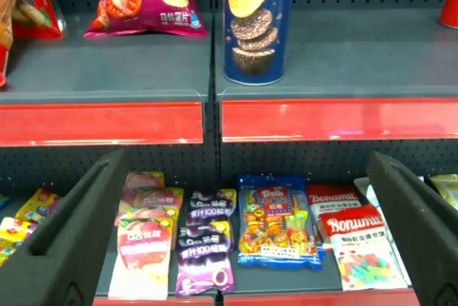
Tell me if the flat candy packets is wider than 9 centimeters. Yep
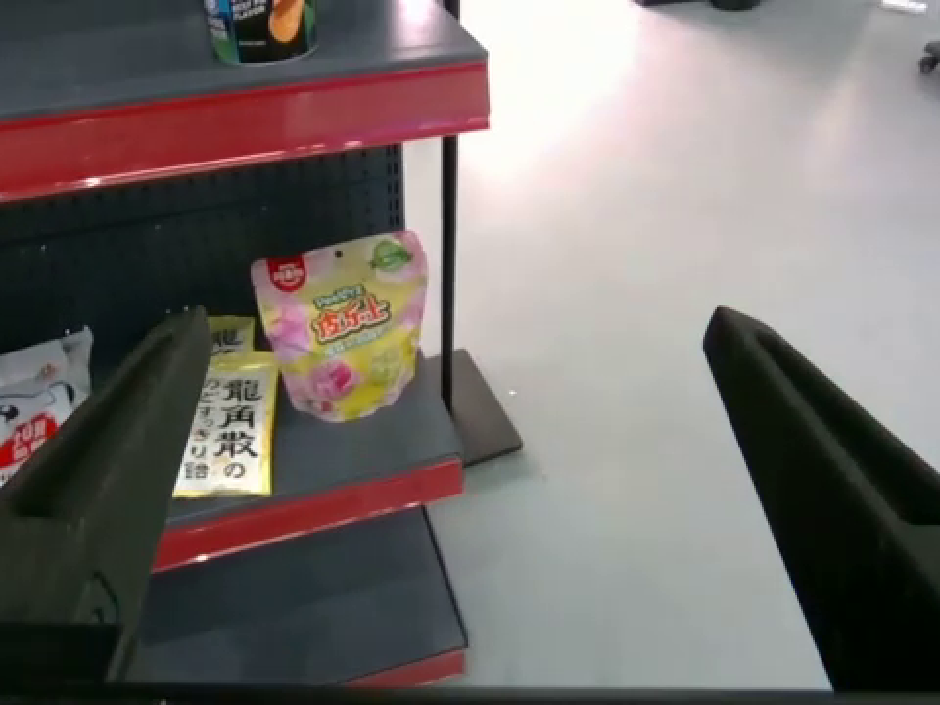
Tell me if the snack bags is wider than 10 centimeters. Yep
